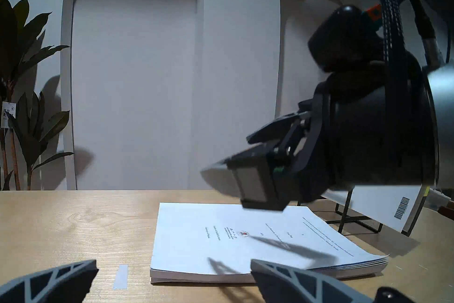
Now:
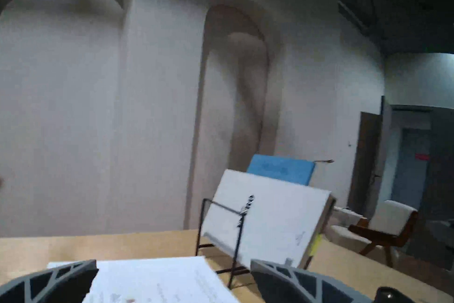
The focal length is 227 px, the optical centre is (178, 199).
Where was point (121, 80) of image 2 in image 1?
[200, 52]
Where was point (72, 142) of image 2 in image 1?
[154, 118]
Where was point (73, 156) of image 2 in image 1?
[155, 132]
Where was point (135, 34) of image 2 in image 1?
[211, 6]
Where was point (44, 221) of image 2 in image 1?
hidden
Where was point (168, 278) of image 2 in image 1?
[275, 220]
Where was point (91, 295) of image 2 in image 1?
[205, 227]
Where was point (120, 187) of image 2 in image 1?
[200, 160]
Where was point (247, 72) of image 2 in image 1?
hidden
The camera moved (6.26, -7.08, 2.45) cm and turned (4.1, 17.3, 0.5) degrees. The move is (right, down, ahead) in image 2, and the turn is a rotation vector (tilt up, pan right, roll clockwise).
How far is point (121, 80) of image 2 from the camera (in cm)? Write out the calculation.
Same point in image 1: (200, 52)
Lens distortion: too large to triangulate
Depth ≈ 126.5 cm
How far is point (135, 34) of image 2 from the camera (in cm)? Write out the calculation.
Same point in image 1: (211, 6)
Lens distortion: too large to triangulate
Depth ≈ 121.5 cm
